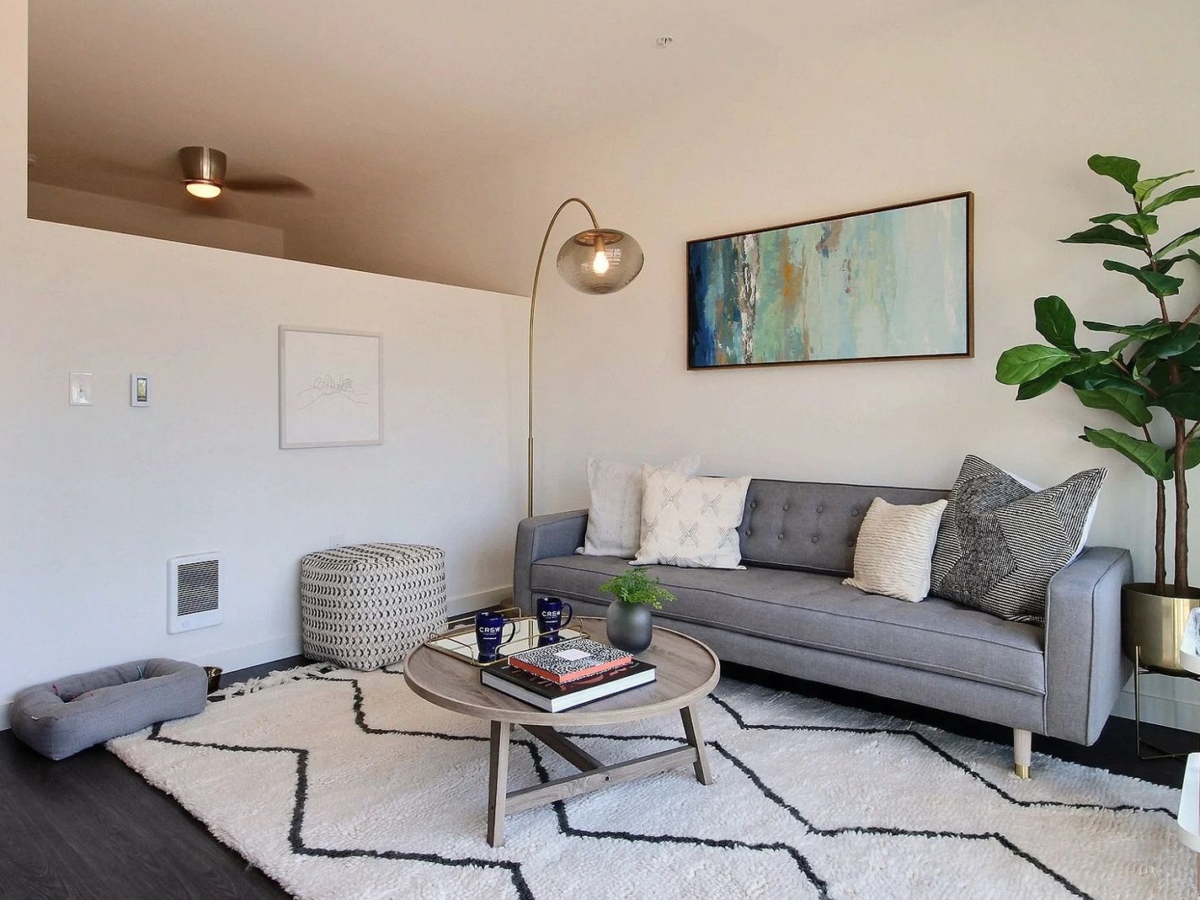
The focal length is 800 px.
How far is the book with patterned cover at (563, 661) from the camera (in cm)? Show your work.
Edge pixels: (508, 659), (632, 657)
Physical span ≈ 33.8 cm
Apparent span = sqrt((632 - 508)^2 + (659 - 657)^2) = 124 px
Depth = focal length * physical span / apparent span = 800 * 33.8 / 124 = 218.1 cm
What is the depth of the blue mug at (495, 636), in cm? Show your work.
Edge pixels: (492, 609), (492, 661)
Physical span ≈ 15.1 cm
Apparent span = 661 - 609 = 52 px
Depth = focal length * physical span / apparent span = 800 * 15.1 / 52 = 232.3 cm
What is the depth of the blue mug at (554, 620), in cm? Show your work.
Edge pixels: (553, 596), (553, 643)
Physical span ≈ 14.9 cm
Apparent span = 643 - 596 = 47 px
Depth = focal length * physical span / apparent span = 800 * 14.9 / 47 = 253.6 cm
